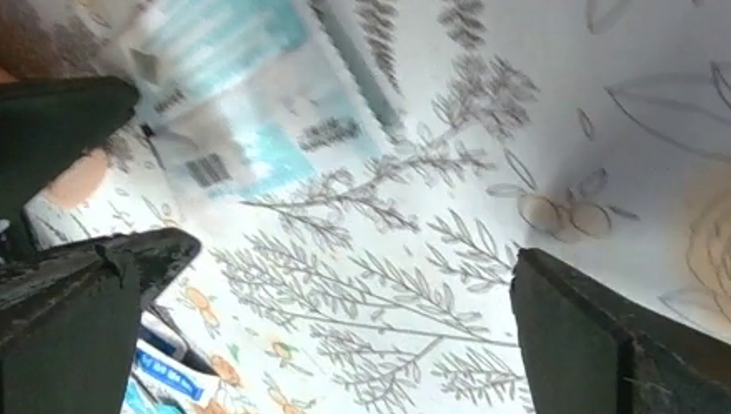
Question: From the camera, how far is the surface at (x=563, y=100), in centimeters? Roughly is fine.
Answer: Maybe 13 centimeters.

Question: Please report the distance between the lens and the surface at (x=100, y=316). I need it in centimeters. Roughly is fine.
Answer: Looks like 12 centimeters.

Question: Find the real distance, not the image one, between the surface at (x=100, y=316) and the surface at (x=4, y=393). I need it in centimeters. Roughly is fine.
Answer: The distance is about 4 centimeters.

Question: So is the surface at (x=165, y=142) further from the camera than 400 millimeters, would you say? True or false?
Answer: false

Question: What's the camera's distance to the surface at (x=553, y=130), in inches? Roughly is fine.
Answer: That's 5 inches.

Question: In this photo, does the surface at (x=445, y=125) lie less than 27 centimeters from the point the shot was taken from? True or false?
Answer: true

